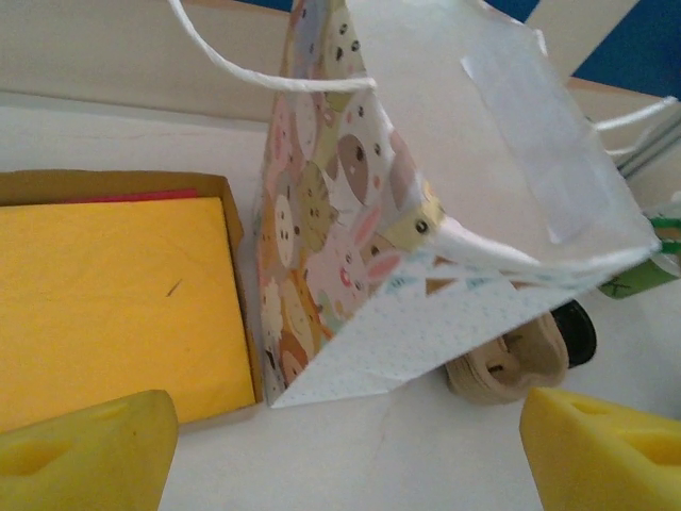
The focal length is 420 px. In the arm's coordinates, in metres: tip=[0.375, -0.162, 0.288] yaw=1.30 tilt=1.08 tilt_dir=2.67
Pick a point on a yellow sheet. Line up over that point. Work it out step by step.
Yellow sheet: pixel (105, 297)
Going straight down, the gripper lands at: (221, 498)
Error right in the image: about -0.112 m
Error up in the image: about 0.135 m
Image right, in the arm's axes = (cos(yaw), sin(yaw)) = (cos(1.30), sin(1.30)) = (0.267, 0.964)
Image up, in the arm's axes = (-sin(yaw), cos(yaw)) = (-0.964, 0.267)
Move = error right * image right + error up * image up = -0.112 * (0.267, 0.964) + 0.135 * (-0.964, 0.267) = (-0.160, -0.072) m
Target = tip + move = (0.375, -0.162) + (-0.160, -0.072) = (0.215, -0.234) m
Length of the move = sqrt((-0.160)^2 + (-0.072)^2) = 0.175 m
Lined up before the move (within 0.02 m)? 0.175 >= 0.02, so no
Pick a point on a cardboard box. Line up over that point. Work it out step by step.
Cardboard box: pixel (239, 287)
Going straight down, the gripper lands at: (221, 498)
Error right in the image: about -0.010 m, ignoring height (the point only appears right of the landing spot because of the viewpoint)
Error up in the image: about 0.161 m
Image right, in the arm's axes = (cos(yaw), sin(yaw)) = (cos(1.30), sin(1.30)) = (0.267, 0.964)
Image up, in the arm's axes = (-sin(yaw), cos(yaw)) = (-0.964, 0.267)
Move = error right * image right + error up * image up = -0.010 * (0.267, 0.964) + 0.161 * (-0.964, 0.267) = (-0.158, 0.033) m
Target = tip + move = (0.375, -0.162) + (-0.158, 0.033) = (0.217, -0.129) m
Length of the move = sqrt((-0.158)^2 + 0.033^2) = 0.161 m
Lined up before the move (within 0.02 m)? 0.161 >= 0.02, so no
